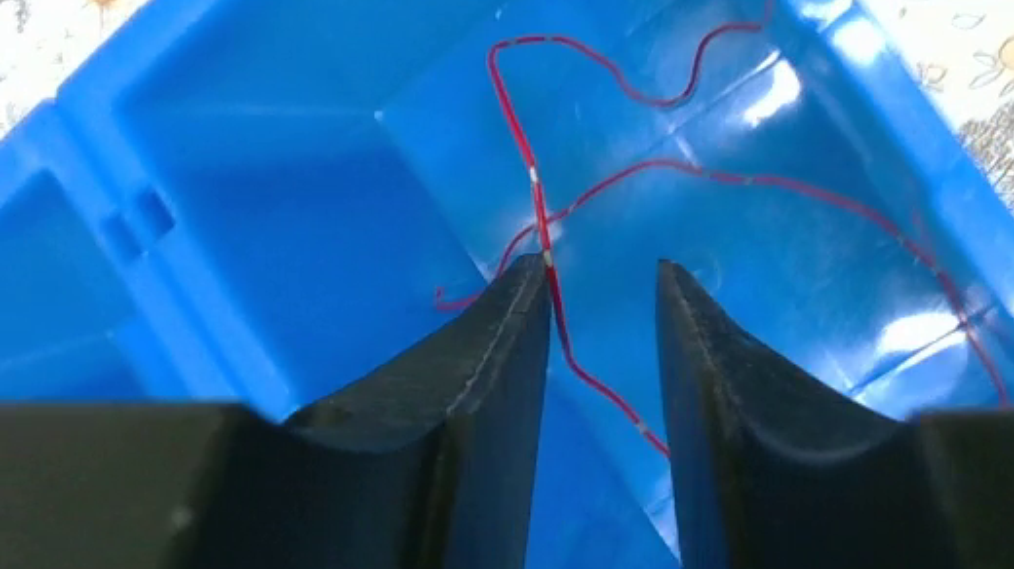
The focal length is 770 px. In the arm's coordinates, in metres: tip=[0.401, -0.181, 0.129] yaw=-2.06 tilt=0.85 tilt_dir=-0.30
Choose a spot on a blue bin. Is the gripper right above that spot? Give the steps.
Blue bin: pixel (240, 205)
Where the gripper would land: (673, 225)
Error right in the image ≈ -0.094 m
Error up in the image ≈ 0.011 m
Image right, in the arm's axes = (cos(yaw), sin(yaw)) = (cos(-2.06), sin(-2.06)) = (-0.470, -0.883)
Image up, in the arm's axes = (-sin(yaw), cos(yaw)) = (0.883, -0.470)
Move = error right × image right + error up × image up = -0.094 × (-0.470, -0.883) + 0.011 × (0.883, -0.470) = (0.054, 0.078) m
Goal = tip + move = (0.401, -0.181) + (0.054, 0.078) = (0.455, -0.103) m
Distance to move = √(0.054² + 0.078²) = 0.095 m
Lined up (within 0.02 m)? 0.095 ≥ 0.02, so no
